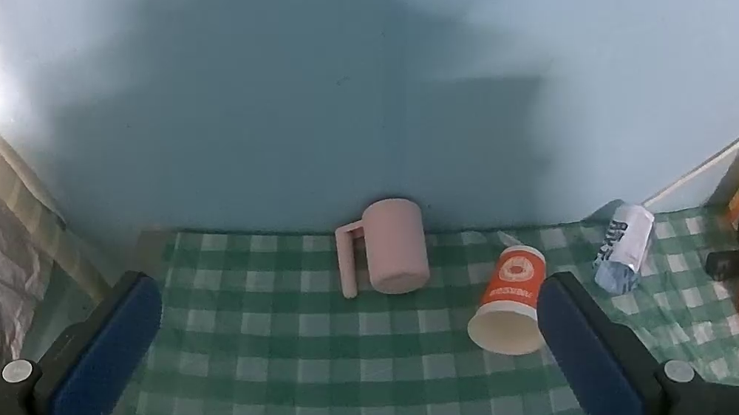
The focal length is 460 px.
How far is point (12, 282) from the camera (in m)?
0.49
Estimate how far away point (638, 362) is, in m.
0.07
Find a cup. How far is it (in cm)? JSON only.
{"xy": [503, 326], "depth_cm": 44.1}
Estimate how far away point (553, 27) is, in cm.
38.3
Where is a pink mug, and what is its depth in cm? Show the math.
Pixel: (392, 225)
Edges: (375, 202), (387, 293)
Apparent size = √((387 − 375)² + (293 − 202)²) = 92 px
True size ≈ 10.9 cm
Depth = focal length × true size / apparent size = 460 × 10.9 / 92 = 54.5 cm
